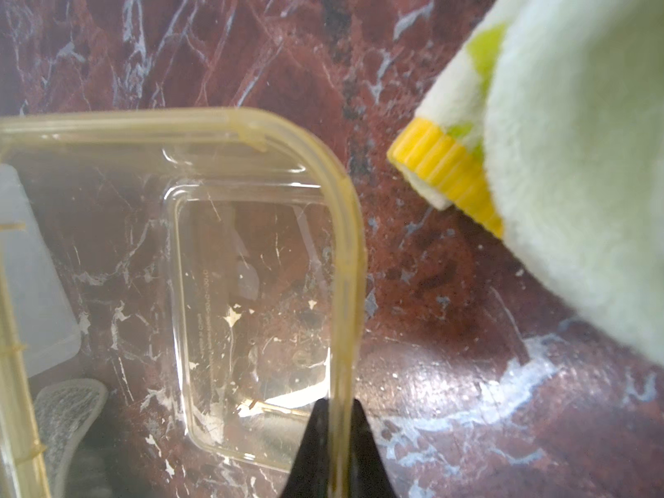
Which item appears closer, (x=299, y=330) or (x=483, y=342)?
(x=483, y=342)

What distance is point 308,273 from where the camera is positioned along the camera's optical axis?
0.431ft

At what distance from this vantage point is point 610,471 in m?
0.09

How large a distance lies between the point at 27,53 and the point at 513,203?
30.6 cm

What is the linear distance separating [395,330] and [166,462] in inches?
8.11

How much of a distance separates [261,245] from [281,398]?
0.256 ft

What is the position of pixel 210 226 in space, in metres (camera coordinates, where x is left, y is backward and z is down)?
(0.066, -0.152, -0.011)

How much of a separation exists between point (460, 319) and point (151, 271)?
178 millimetres

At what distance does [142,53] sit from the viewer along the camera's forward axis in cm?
15.2

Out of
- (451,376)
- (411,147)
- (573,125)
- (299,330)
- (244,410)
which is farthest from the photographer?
(244,410)

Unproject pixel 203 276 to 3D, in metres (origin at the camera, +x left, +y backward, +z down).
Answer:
(0.073, -0.160, 0.014)

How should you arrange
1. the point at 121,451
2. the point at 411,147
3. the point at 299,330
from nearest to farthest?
the point at 411,147, the point at 299,330, the point at 121,451

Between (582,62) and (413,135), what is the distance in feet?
0.17

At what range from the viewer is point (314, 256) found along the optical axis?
0.422ft

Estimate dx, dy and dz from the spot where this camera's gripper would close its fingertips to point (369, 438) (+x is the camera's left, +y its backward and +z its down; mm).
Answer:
(-8, 21, -5)

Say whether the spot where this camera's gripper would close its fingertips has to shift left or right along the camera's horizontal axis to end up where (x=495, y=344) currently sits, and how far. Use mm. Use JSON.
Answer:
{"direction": "right", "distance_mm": 59}

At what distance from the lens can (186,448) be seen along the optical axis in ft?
0.63

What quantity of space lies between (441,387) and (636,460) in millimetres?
61

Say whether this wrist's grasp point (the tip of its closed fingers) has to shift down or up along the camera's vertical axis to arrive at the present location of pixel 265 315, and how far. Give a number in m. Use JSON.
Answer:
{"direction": "up", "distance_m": 0.019}

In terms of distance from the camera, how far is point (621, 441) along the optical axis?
0.09 m

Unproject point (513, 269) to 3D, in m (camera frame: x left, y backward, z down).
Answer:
(-0.063, -0.097, 0.007)

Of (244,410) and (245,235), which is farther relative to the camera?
(244,410)

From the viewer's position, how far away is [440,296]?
10.8 centimetres

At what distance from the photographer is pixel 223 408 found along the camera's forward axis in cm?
17.1

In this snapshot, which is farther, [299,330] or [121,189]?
[121,189]

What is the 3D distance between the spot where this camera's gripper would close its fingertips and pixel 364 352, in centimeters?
3.4

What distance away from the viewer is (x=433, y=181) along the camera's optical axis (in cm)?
8.9
